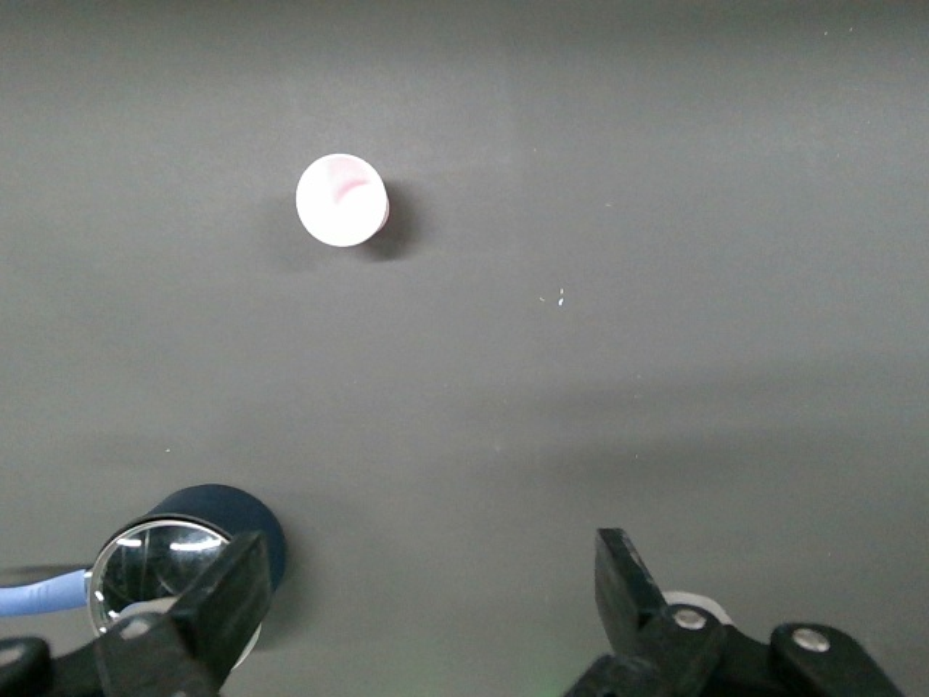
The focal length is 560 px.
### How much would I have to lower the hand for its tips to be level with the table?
41.7 centimetres

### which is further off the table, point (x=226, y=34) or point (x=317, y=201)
Point (x=317, y=201)

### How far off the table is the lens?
56.7 centimetres

